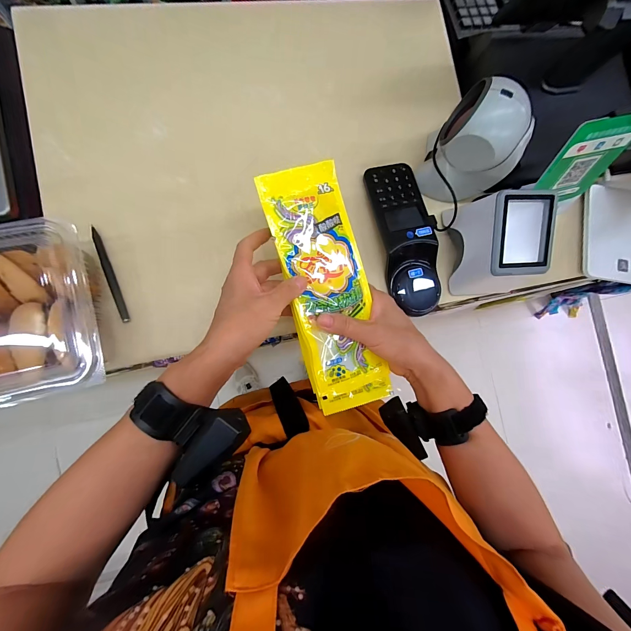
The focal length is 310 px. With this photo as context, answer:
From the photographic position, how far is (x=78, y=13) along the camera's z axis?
0.40 meters

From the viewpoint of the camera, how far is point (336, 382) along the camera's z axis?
0.33 metres

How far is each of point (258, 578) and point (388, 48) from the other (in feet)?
2.22

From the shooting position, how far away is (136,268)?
0.40m

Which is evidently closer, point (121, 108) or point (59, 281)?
point (59, 281)

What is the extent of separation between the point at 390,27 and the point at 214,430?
64.1cm

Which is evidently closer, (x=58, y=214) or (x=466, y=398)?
(x=466, y=398)

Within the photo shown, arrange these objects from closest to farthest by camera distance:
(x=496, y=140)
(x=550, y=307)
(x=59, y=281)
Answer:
(x=59, y=281)
(x=496, y=140)
(x=550, y=307)

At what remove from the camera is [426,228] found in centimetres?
43.1

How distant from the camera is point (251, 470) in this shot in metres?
0.25

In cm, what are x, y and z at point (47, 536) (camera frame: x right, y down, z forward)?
(-19.4, 16.0, 22.1)

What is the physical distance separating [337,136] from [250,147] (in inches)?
5.09

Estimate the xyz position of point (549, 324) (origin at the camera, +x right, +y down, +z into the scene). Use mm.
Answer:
(1131, 44, 1484)

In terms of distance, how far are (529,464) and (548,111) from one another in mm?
1812

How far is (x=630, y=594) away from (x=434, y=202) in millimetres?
2171

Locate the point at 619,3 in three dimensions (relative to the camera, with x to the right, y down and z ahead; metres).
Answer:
(0.344, -0.354, 0.347)

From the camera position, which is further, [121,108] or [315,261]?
[121,108]

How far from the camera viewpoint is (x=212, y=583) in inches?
6.43

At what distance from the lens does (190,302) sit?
17.02 inches

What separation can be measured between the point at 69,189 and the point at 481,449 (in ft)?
1.86

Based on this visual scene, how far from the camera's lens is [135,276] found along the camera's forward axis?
40.0cm

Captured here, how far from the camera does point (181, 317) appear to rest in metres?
0.43

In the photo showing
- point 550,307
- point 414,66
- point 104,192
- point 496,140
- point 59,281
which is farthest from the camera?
point 550,307
